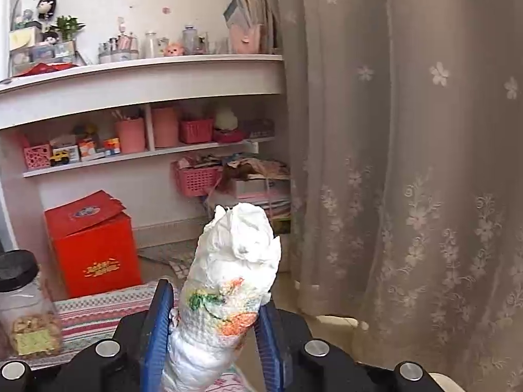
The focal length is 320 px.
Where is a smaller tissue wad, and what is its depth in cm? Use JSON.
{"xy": [232, 273], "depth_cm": 9.5}
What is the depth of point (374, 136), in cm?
65.7
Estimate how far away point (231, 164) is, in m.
1.10
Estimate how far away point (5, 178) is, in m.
0.84
